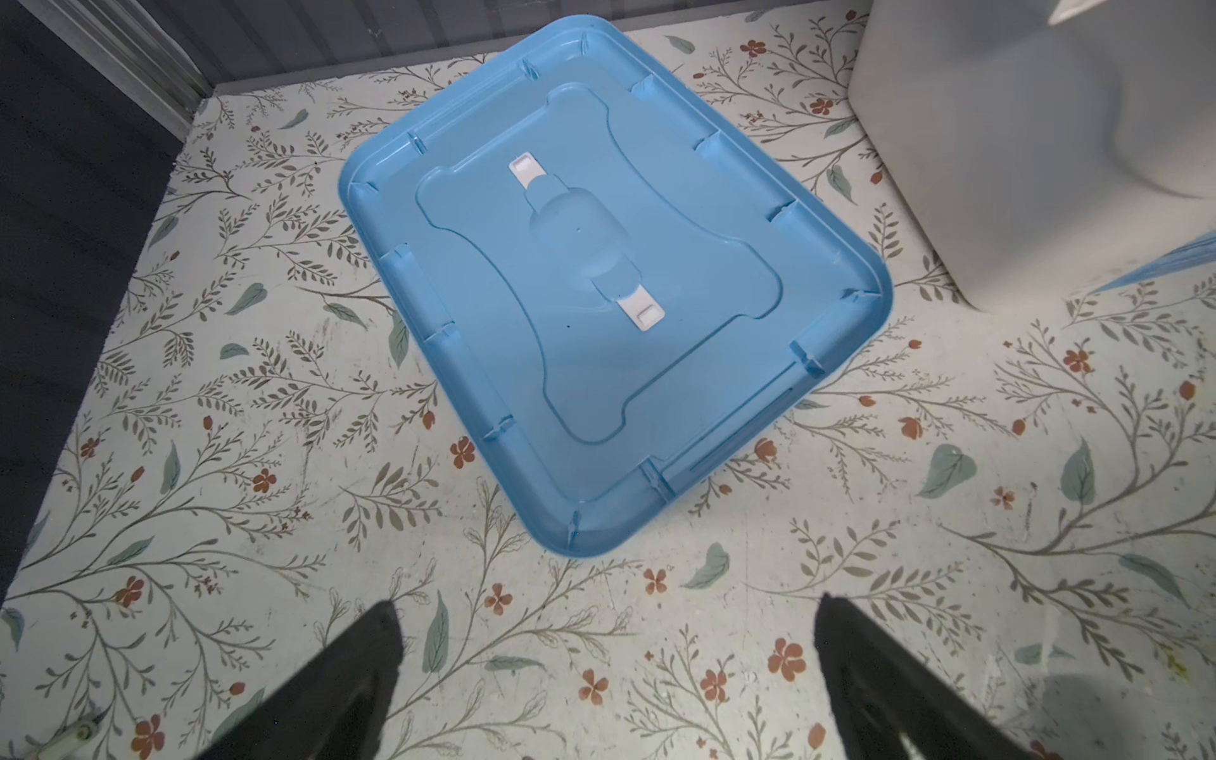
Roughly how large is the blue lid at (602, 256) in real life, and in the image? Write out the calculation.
Real size ~ 25.1 cm
Edges: (441, 383), (750, 142)
Apparent size = sqrt((750 - 441)**2 + (383 - 142)**2) = 392 px
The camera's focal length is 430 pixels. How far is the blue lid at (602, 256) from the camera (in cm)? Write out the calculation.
Depth = focal length * real size / apparent size = 430 * 25.1 / 392 = 27.5 cm
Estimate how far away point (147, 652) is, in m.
0.238
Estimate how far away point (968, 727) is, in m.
0.061
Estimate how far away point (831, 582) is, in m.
0.210
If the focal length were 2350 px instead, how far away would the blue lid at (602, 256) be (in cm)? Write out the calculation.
Depth = focal length * real size / apparent size = 2350 * 25.1 / 392 = 150.5 cm
